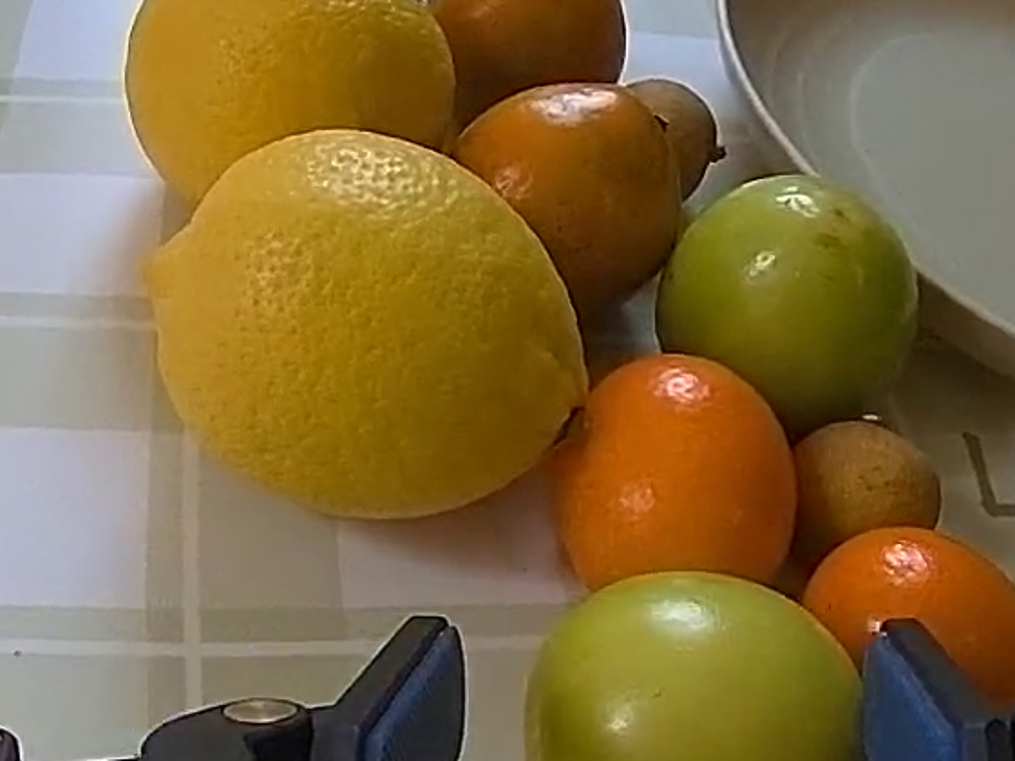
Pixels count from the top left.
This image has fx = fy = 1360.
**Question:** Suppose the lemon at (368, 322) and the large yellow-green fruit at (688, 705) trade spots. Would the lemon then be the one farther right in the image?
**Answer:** Yes

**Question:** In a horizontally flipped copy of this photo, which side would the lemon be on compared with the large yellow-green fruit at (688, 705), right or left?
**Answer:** Right

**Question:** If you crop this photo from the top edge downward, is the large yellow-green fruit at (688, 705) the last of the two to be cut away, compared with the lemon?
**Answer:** Yes

